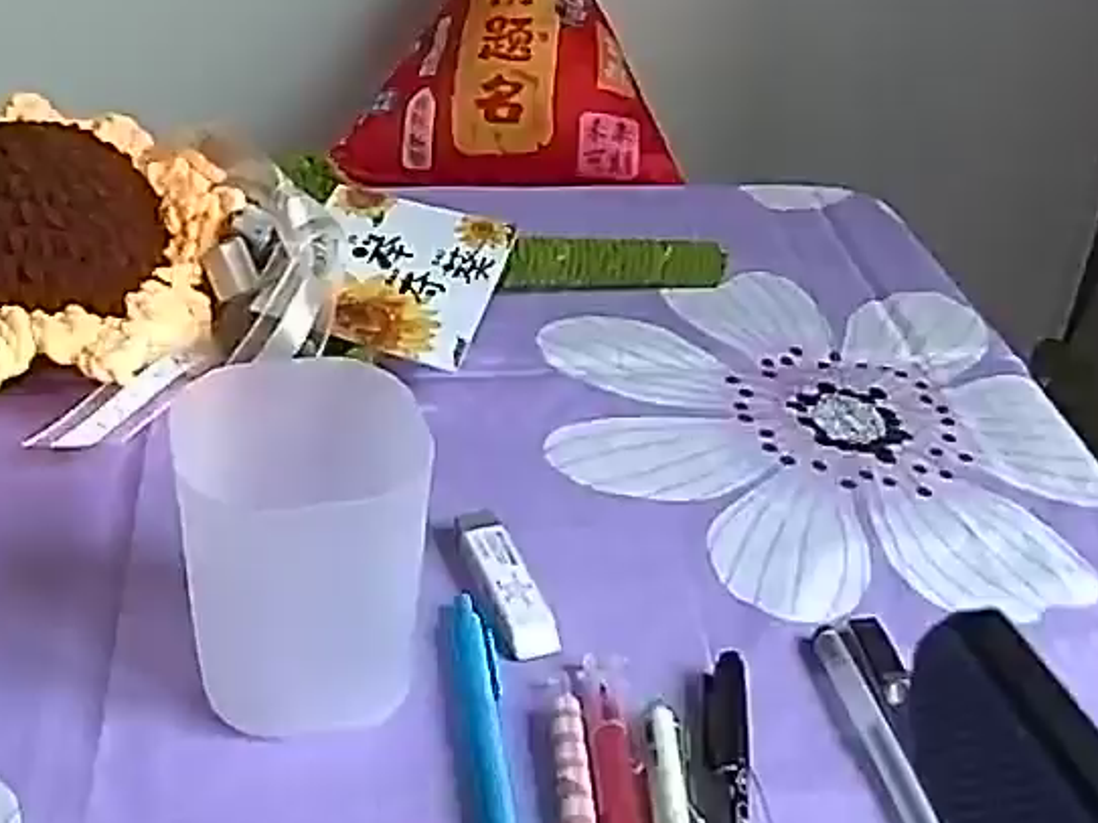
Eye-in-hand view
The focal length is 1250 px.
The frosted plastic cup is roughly seven centimetres across.
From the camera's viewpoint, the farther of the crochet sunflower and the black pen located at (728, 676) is the crochet sunflower.
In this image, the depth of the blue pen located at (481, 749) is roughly thirty-five centimetres.
